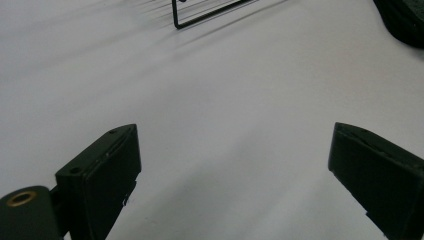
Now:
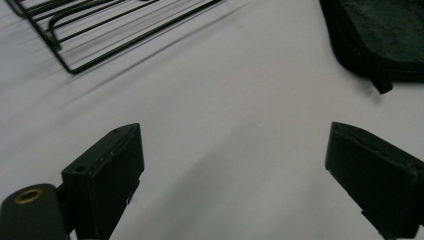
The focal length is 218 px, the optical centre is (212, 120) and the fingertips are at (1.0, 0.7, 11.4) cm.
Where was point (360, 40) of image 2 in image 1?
[414, 16]
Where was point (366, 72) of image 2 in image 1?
[421, 42]
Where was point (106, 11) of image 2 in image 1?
out of view
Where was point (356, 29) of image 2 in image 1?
[409, 8]
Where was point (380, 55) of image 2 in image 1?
out of view
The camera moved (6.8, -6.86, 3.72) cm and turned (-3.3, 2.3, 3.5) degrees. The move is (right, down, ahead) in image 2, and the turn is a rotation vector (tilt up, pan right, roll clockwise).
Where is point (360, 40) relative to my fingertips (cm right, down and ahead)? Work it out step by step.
Match in image 1: (414, 16)
Lens distortion: small
Corrected for the turn = (414, 16) rotated by (3.3, -2.3, -3.5) degrees = (397, -8)
Disparity in y = -8 - 40 = -48 px
Pixels from centre = -8 - 120 = -128 px
Depth = (focal length · move down - pixels from centre · move ahead) / disparity = (218 · (-6.86) - (-128) · 3.72) / (-48) = (-1495.48 - (-476.16)) / (-48) = -1019.32 / (-48) = 21.2 cm
Right of the camera ≈ 14.6 cm
Down from the camera ≈ -7.8 cm
From the fingertips = (right, down, depth) - fingertips = (14.6, -7.8, 21.2) - (1.0, 0.7, 11.4) = (13.6, -8.5, 9.8) cm
Between the fingers? no
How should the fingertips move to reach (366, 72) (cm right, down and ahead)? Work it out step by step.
Match in image 1: (421, 42)
Lens distortion: small
Corrected for the turn = (421, 42) rotated by (3.3, -2.3, -3.5) degrees = (404, 18)
Disparity in y = 18 - 72 = -54 px
Pixels from centre = 18 - 120 = -102 px
Depth = (focal length · move down - pixels from centre · move ahead) / disparity = (218 · (-6.86) - (-102) · 3.72) / (-54) = (-1495.48 - (-379.44)) / (-54) = -1116.04 / (-54) = 20.7 cm
Right of the camera ≈ 14.8 cm
Down from the camera ≈ -4.6 cm
From the fingertips = (right, down, depth) - fingertips = (14.8, -4.6, 20.7) - (1.0, 0.7, 11.4) = (13.8, -5.3, 9.3) cm
Between the fingers? no
